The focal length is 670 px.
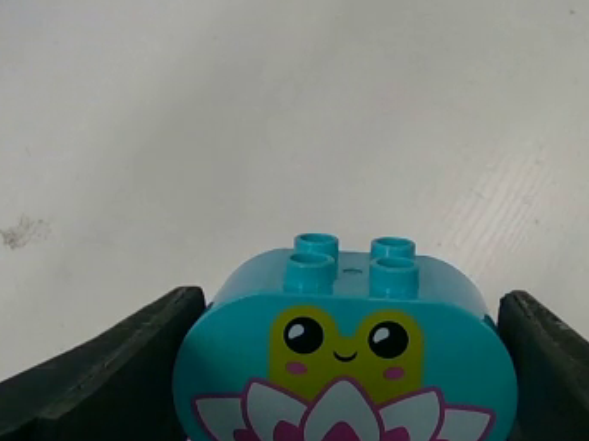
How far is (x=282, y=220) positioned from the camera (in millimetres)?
293

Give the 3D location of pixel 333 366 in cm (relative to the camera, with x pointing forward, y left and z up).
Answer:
(11.8, -0.7, -2.6)

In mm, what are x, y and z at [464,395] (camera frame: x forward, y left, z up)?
(116, -30, -31)

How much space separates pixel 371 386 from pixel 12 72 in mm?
281

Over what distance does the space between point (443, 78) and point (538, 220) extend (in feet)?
0.256

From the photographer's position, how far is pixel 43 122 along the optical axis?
0.325 meters

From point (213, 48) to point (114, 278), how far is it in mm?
116

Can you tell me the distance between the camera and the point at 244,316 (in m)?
0.119

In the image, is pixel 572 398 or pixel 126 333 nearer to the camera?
pixel 572 398

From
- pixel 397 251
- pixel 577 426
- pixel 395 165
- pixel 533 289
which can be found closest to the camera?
pixel 577 426

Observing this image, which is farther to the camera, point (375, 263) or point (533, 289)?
point (533, 289)

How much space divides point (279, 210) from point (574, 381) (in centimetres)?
21.2

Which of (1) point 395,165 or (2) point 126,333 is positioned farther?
(1) point 395,165

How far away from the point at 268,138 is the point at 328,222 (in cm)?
4.8

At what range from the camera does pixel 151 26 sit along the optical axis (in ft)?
1.088

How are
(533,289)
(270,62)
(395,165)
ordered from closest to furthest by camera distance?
(533,289)
(395,165)
(270,62)

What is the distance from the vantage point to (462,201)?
11.14 inches

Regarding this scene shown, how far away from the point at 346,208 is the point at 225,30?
0.352 feet

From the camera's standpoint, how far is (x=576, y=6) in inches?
11.88

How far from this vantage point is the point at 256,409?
0.399 feet

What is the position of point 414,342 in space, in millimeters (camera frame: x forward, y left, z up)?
(116, -21, -21)

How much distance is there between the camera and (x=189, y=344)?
0.122m

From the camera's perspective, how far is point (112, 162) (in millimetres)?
313
